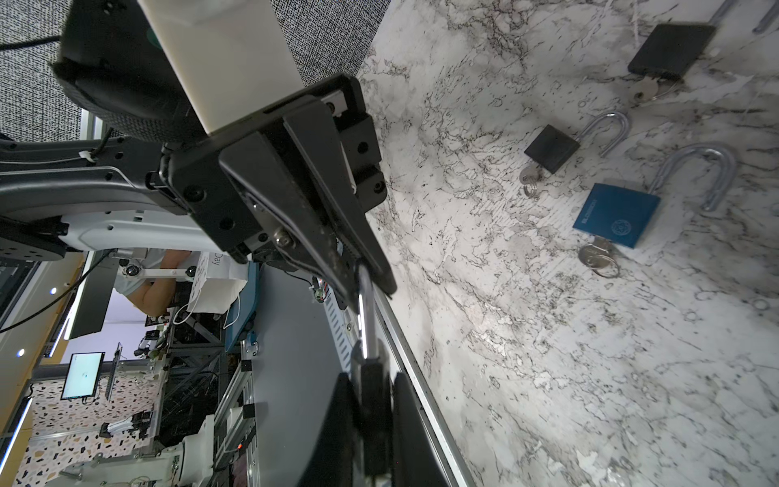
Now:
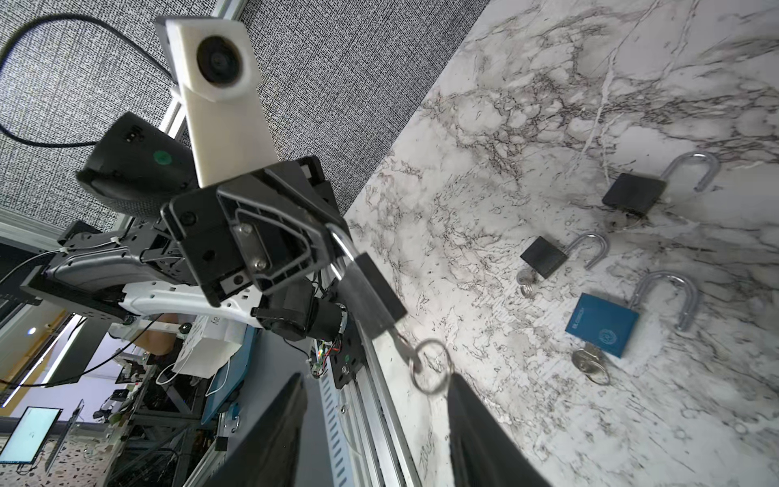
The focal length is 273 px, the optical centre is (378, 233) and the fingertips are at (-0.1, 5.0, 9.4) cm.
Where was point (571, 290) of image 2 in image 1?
[581, 183]
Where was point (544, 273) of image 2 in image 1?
[551, 167]
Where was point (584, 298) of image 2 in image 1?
[596, 189]
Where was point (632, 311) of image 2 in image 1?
[653, 196]
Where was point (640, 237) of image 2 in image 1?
[671, 108]
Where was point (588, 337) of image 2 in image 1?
[598, 231]
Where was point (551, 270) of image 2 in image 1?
[560, 162]
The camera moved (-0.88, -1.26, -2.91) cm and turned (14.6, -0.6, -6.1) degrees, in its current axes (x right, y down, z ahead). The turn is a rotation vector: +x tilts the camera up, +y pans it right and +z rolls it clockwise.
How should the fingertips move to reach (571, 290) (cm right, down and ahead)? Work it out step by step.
Match in image 1: (581, 183)
Lens distortion: small, but non-square pixels can throw off triangulation
Estimated depth ≈ 24.7 cm
Right of the camera ≈ 17.6 cm
Down from the camera ≈ 4.9 cm
From the fingertips = (right, down, depth) − fingertips = (17.6, 4.9, 24.7) − (-0.1, 5.0, 9.4) = (17.7, -0.1, 15.3) cm
If I closed now, would that point be between the fingertips? no
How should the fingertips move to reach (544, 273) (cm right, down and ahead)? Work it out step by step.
Match in image 1: (551, 167)
Lens distortion: small, but non-square pixels can throw off triangulation
Estimated depth ≈ 26.1 cm
Right of the camera ≈ 16.0 cm
Down from the camera ≈ 3.6 cm
From the fingertips = (right, down, depth) − fingertips = (16.0, 3.6, 26.1) − (-0.1, 5.0, 9.4) = (16.1, -1.4, 16.7) cm
If I closed now, would that point be between the fingertips? no
